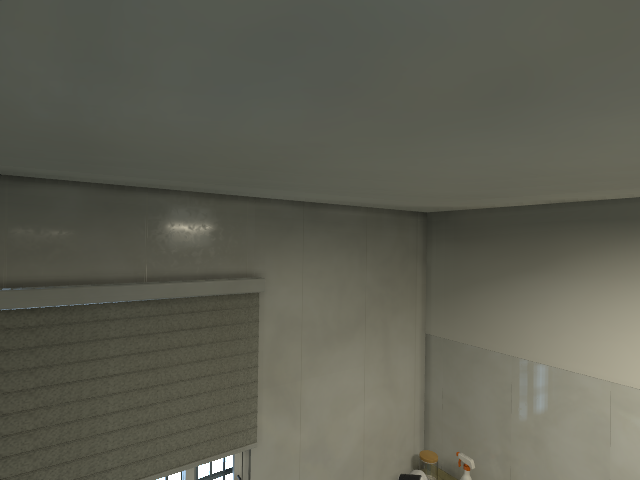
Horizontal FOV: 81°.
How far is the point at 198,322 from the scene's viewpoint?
1.477 m

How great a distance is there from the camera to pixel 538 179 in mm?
1093

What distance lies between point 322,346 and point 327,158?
120.9 cm

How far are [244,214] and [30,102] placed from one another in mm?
1076

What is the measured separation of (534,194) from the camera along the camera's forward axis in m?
1.413

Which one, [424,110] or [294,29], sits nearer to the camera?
[294,29]

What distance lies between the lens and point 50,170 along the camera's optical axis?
1069 mm

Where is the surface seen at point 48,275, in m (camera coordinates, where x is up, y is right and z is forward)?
(-0.116, -0.885, 1.217)

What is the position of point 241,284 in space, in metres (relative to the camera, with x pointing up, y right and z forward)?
(-0.183, -0.322, 1.533)

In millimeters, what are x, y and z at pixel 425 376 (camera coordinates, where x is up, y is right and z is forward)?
(-829, 641, 2267)

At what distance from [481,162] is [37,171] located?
4.008 feet

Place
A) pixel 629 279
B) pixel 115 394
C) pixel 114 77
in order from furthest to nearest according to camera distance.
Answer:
pixel 629 279 > pixel 115 394 > pixel 114 77

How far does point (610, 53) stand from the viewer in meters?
0.375

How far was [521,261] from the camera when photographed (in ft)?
5.930

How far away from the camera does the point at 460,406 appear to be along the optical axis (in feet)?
6.780

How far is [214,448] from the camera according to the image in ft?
4.973

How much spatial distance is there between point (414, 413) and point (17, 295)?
6.658 feet

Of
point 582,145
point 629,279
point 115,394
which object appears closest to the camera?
point 582,145

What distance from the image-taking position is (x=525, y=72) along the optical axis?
1.375ft

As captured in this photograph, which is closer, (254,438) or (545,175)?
(545,175)

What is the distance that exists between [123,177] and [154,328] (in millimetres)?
567

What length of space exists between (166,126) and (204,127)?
0.211 ft

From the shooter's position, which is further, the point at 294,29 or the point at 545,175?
the point at 545,175
